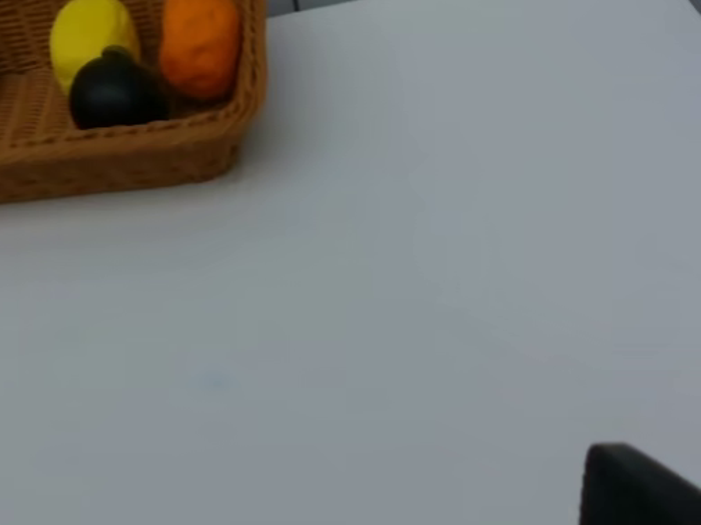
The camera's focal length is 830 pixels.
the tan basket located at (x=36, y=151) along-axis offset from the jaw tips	16 in
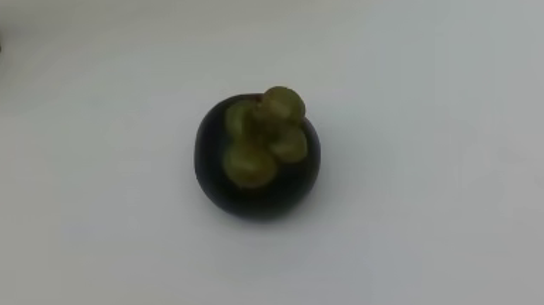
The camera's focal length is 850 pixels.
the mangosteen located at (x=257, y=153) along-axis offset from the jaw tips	10 in
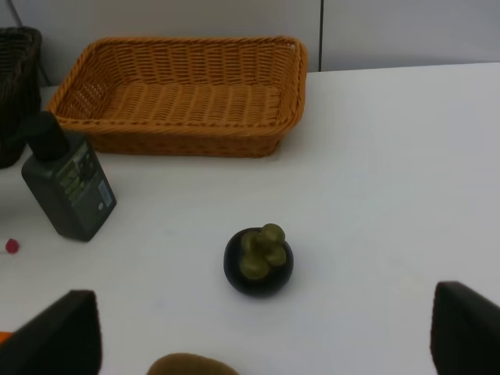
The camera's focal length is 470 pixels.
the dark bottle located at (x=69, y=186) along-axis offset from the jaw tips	12 in
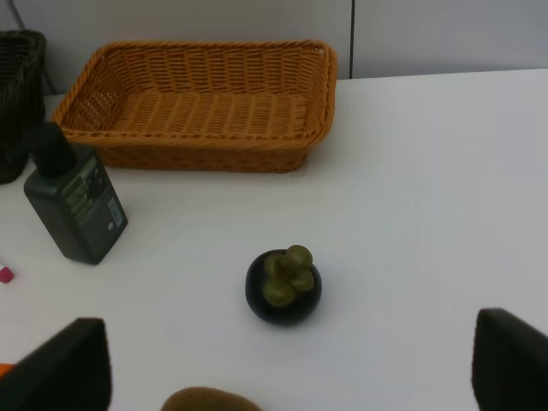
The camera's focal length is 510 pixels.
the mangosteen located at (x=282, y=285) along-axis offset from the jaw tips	10 in
